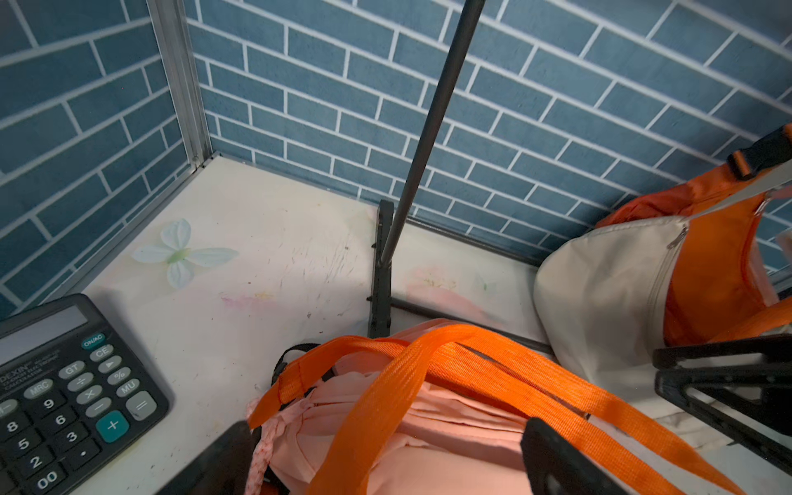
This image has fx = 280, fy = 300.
need to line the fingers up with the calculator, which way, left or right?
[A] left
[B] right
Answer:
[A]
Tell me the distance from the viewpoint to the calculator.
[A] 16.6 cm
[B] 24.1 cm
Answer:
[B]
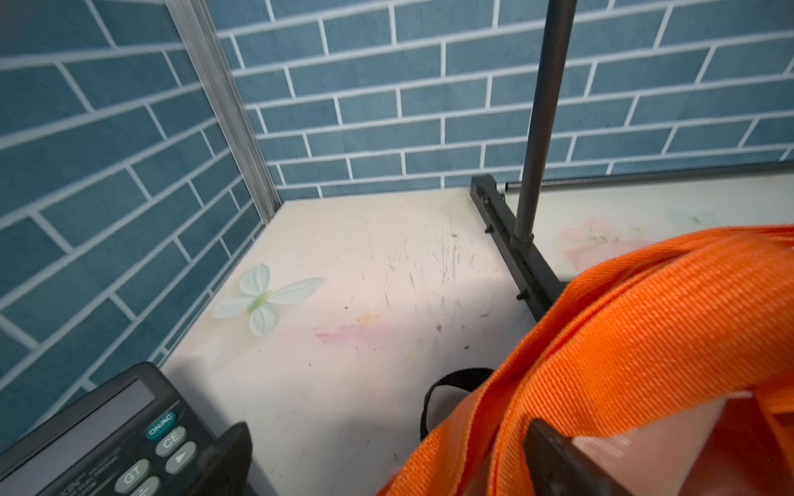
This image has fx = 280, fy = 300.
need to line the fingers up with the calculator, which way, left or right?
[A] right
[B] left
Answer:
[B]
Tell me the distance from the viewpoint to the calculator.
[A] 8.1 cm
[B] 35.7 cm
[C] 17.0 cm
[D] 3.8 cm
Answer:
[C]
